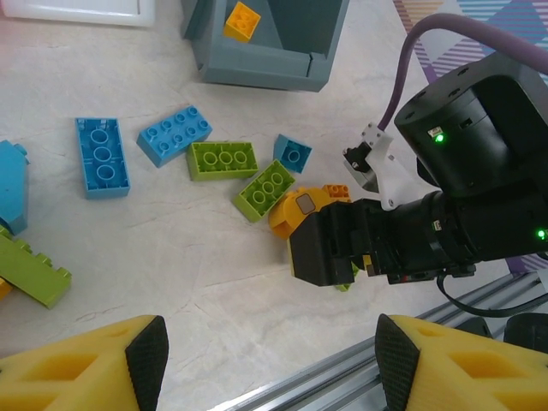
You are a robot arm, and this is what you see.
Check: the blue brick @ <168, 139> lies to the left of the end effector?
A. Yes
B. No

A

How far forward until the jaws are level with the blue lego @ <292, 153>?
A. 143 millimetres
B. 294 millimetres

B

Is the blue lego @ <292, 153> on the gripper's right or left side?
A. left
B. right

B

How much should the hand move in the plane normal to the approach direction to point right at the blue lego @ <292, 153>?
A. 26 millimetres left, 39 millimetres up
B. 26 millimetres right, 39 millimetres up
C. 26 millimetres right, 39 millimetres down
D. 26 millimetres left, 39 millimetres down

C

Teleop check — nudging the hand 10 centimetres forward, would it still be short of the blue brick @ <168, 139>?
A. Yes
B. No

A

